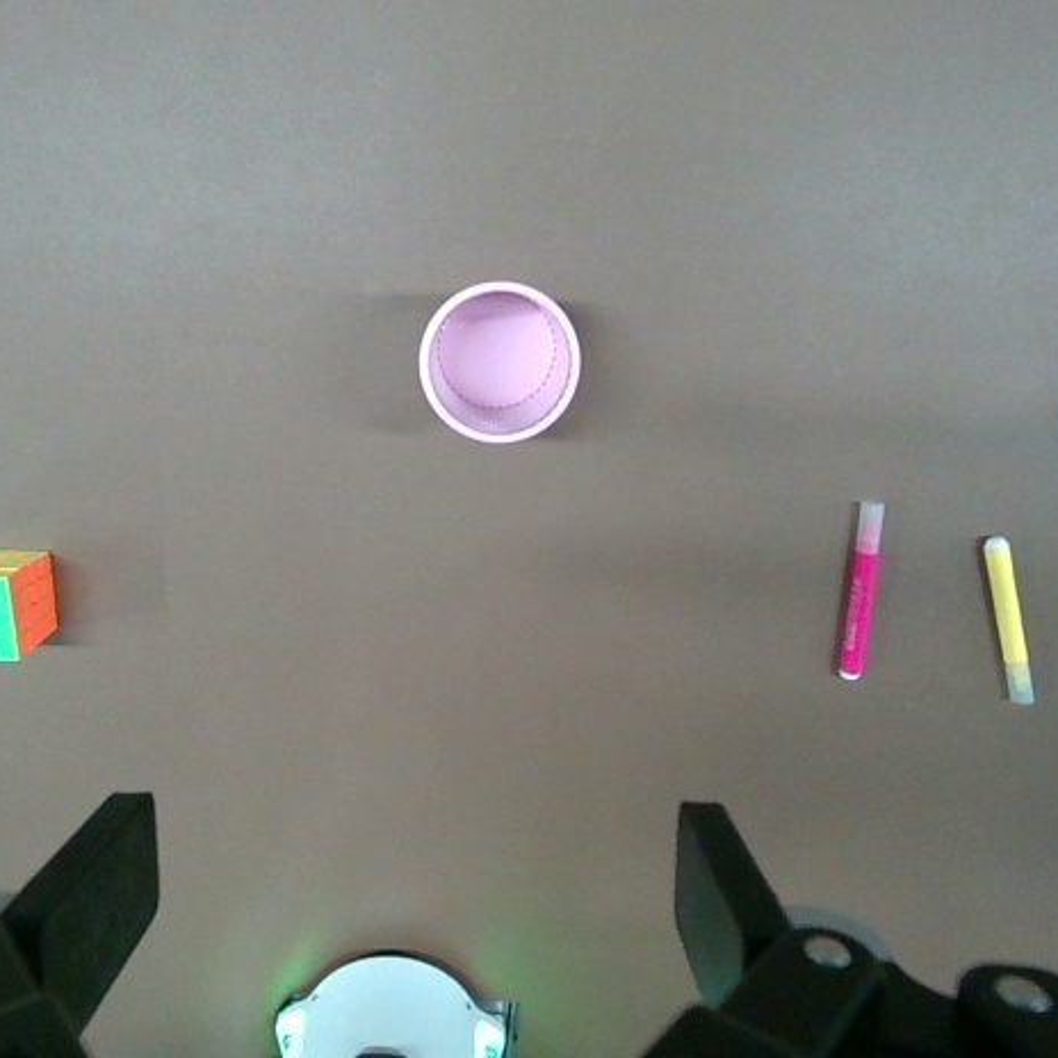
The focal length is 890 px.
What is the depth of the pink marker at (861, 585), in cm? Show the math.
Physical size ≈ 13.0 cm
Opposite edges: (850, 679), (872, 502)
Size in the image = sqrt((872 - 850)^2 + (679 - 502)^2) = 178 px
Distance = focal length * physical size / size in the image = 890 * 13.0 / 178 = 65.0 cm
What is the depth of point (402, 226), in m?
0.569
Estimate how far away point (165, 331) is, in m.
0.587
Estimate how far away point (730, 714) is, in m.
0.658
